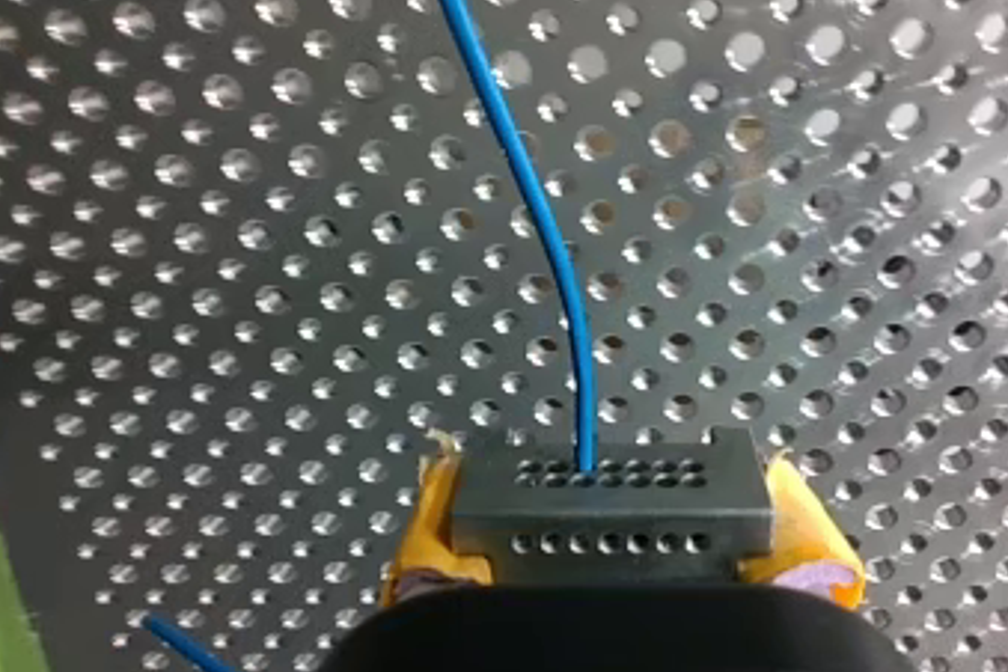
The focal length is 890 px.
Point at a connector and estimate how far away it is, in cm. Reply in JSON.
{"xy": [611, 486], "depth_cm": 12.3}
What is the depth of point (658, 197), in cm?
24.5
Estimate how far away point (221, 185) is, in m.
0.255
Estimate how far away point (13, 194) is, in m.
0.263
